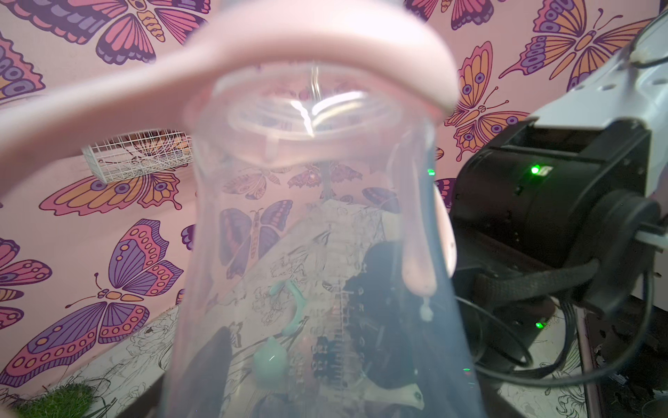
[request] Estimate depth: the spot at pixel x=508, y=105.
[reply] 0.543 metres
[request] I want the one farther from the camera, the spot at pixel x=93, y=400 or the spot at pixel x=349, y=394.
[reply] the spot at pixel x=93, y=400
[request] Which is further into the scene, the spot at pixel x=148, y=360 or the spot at pixel x=571, y=238?
[reply] the spot at pixel x=148, y=360
[request] For the log: distance between the spot at pixel x=508, y=105 and the spot at pixel x=349, y=394?
[reply] 0.694 metres
[request] What distance is the spot at pixel x=582, y=21 from the camera at?
[reply] 0.441 metres
[request] What distance is the spot at pixel x=153, y=25 from the camera at?
[reply] 0.527 metres
